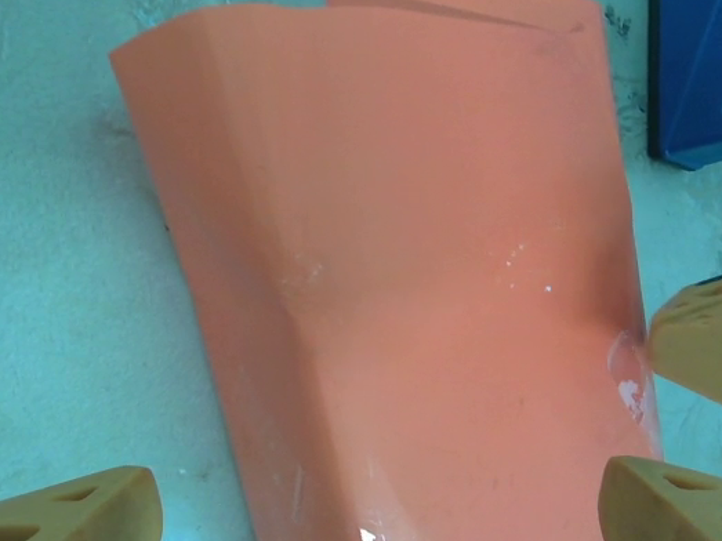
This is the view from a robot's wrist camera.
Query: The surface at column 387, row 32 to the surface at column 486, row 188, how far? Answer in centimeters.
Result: Around 4.9 centimeters.
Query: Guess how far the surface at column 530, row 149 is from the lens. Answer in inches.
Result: About 6.4 inches from the camera.
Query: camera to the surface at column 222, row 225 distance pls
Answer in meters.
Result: Roughly 0.130 meters from the viewpoint.
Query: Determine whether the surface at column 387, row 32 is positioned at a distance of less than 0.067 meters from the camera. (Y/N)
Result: N.
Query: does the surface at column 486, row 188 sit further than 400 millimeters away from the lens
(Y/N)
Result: N.
